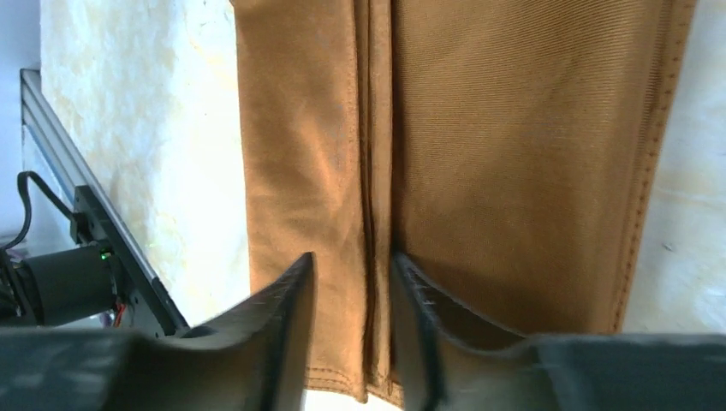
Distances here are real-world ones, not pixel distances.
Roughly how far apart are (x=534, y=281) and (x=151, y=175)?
0.280m

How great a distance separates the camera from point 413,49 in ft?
0.417

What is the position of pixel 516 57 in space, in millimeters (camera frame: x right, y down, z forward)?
(45, -45, 109)

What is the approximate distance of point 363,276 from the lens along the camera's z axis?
14.9cm

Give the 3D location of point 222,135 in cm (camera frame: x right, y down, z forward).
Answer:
(-8.3, -4.2, 21.6)

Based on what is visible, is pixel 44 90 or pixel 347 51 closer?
pixel 347 51

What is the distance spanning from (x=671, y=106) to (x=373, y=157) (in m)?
0.089

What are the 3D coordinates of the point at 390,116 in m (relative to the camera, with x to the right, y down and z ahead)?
(0.010, -0.033, 0.133)

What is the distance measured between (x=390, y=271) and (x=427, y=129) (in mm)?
54

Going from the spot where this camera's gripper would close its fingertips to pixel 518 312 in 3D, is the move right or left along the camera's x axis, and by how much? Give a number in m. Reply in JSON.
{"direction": "right", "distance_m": 0.055}

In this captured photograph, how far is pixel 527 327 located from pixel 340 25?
127 millimetres

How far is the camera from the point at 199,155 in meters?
0.236

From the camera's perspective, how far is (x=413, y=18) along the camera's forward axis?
0.125 m

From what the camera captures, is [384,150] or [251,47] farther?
[251,47]

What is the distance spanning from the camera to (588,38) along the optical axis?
0.320 ft

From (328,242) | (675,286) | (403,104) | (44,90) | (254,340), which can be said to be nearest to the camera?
(254,340)

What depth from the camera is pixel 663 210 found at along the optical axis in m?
0.097

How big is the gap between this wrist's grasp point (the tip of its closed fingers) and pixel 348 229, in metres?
0.013

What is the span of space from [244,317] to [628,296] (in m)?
0.105

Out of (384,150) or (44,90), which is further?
(44,90)

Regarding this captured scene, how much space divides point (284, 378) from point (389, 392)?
8.8 centimetres

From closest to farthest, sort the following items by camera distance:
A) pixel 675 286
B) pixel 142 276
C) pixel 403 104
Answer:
pixel 675 286
pixel 403 104
pixel 142 276

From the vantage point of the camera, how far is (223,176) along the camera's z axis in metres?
0.223

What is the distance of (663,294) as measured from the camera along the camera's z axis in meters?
0.100

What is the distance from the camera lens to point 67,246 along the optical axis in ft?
1.452

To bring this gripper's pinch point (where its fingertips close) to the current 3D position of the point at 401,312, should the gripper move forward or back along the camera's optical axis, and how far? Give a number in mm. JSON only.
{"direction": "back", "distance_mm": 37}

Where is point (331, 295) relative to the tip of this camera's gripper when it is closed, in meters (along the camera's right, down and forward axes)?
(-0.010, 0.018, 0.014)
